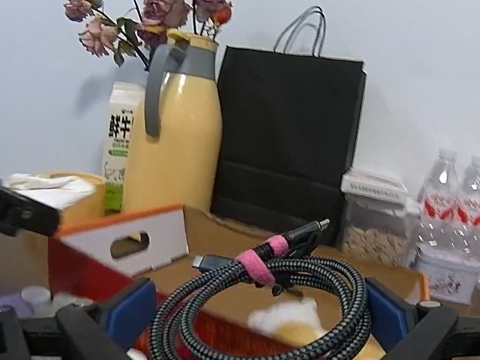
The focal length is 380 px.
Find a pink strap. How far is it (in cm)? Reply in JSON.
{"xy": [257, 271], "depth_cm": 14.9}
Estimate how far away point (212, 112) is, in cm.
54.3
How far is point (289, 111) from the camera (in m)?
0.605
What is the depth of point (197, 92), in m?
0.525
